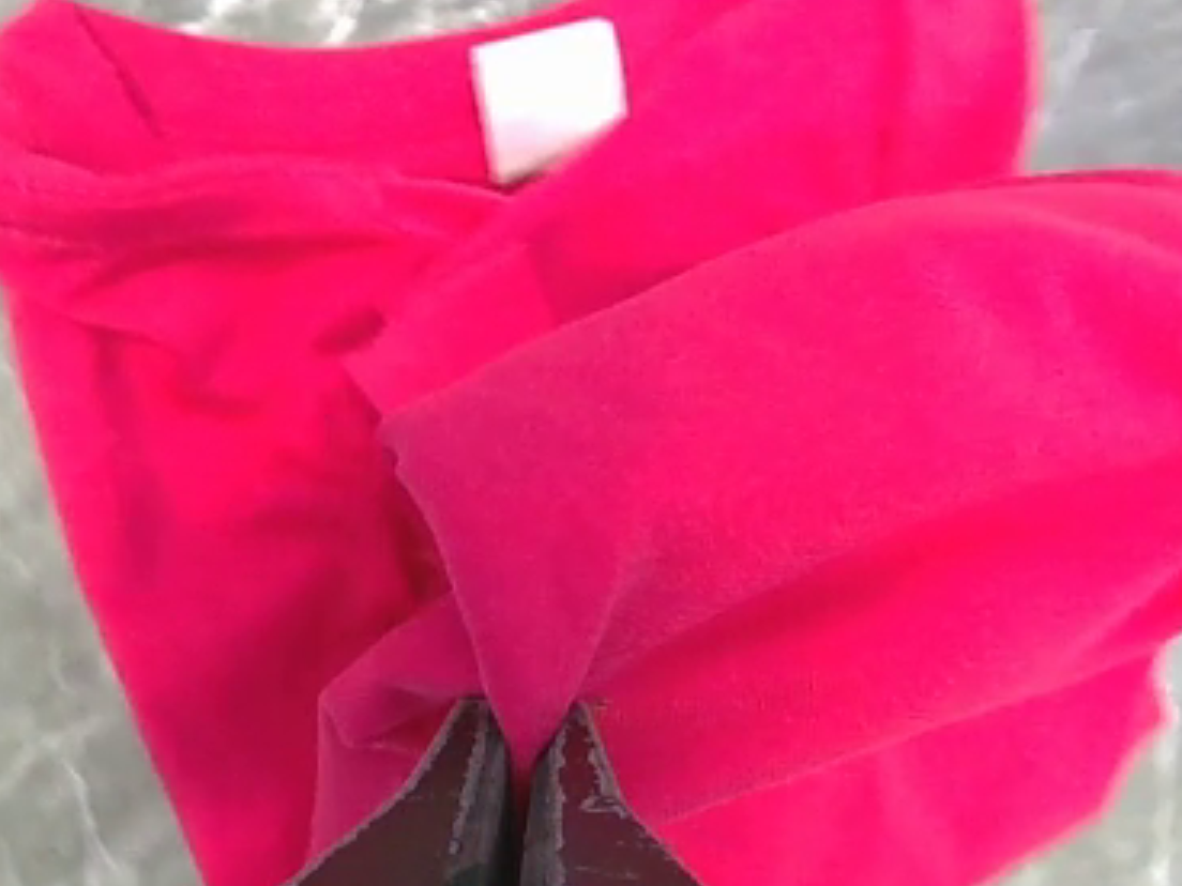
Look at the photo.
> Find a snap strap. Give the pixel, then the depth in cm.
I don't see a snap strap.
